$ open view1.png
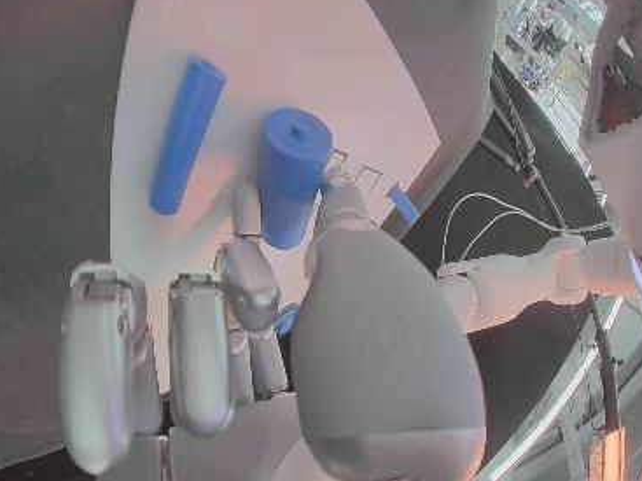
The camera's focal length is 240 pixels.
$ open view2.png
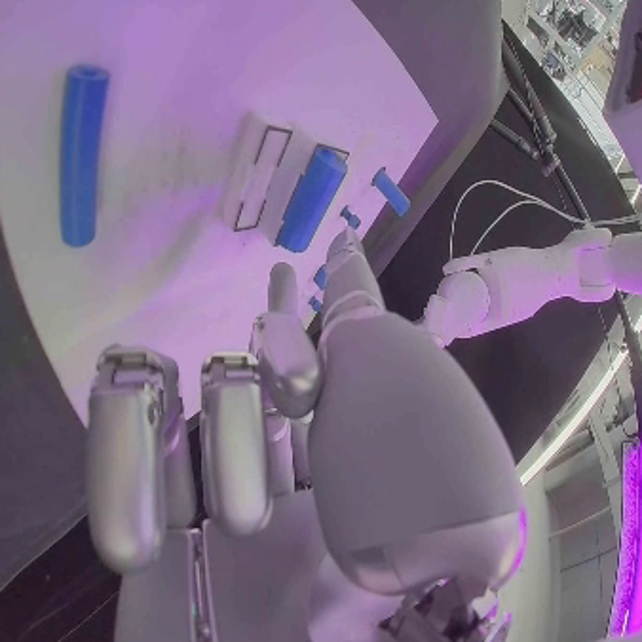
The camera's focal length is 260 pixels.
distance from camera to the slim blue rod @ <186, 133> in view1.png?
8 cm.
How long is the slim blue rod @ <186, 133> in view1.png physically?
About 6 cm, I think.
